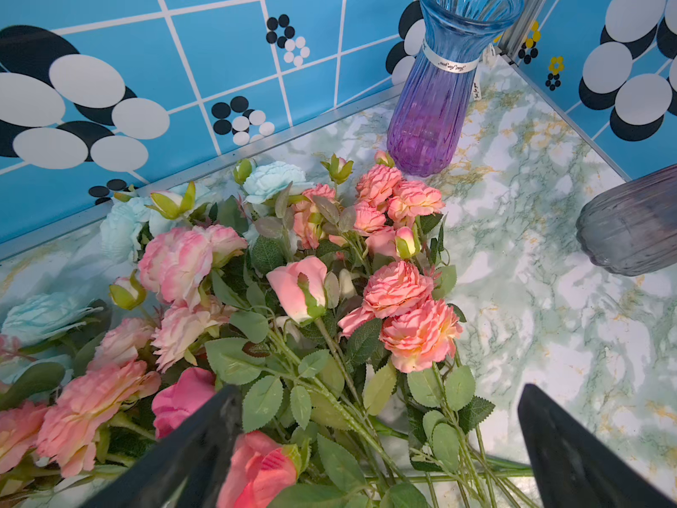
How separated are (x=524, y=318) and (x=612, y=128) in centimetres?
42.7

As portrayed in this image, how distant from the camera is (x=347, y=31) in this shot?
1.333ft

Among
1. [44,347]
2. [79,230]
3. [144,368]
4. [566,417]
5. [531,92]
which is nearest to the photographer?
[566,417]

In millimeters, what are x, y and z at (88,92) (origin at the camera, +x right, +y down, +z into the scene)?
(-268, -165, 338)

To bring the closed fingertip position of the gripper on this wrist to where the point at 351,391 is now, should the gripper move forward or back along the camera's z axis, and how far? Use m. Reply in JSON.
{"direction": "forward", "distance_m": 0.182}

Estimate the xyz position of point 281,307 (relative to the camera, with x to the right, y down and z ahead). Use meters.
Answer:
(-0.054, 0.049, 0.294)

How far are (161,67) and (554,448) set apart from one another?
45.4 centimetres

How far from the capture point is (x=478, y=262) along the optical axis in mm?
380

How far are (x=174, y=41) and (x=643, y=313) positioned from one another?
67.4 centimetres

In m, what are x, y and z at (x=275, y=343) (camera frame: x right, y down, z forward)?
(-0.057, 0.079, 0.284)

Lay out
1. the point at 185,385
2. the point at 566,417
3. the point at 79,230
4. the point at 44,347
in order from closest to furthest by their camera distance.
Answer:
the point at 566,417, the point at 185,385, the point at 44,347, the point at 79,230

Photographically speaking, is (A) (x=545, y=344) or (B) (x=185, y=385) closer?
(B) (x=185, y=385)

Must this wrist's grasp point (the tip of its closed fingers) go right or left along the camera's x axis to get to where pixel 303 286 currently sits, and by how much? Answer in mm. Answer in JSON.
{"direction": "left", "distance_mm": 43}

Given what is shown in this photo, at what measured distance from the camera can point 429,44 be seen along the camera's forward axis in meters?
0.27

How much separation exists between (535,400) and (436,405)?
0.21 metres

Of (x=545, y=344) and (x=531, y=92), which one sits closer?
(x=545, y=344)

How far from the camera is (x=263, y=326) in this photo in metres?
0.27

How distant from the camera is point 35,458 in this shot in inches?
9.70

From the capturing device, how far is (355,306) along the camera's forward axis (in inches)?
12.67

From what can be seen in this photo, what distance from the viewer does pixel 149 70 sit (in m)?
0.34

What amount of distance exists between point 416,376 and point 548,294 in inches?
9.33

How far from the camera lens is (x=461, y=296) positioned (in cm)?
36.5

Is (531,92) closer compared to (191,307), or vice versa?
(191,307)

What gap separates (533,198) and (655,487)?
45.2 cm

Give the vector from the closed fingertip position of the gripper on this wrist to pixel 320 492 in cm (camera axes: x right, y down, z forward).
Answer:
(-2.5, 12.6, 13.4)

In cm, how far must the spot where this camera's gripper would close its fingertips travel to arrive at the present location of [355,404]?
20.2

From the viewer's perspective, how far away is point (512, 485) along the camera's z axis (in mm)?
293
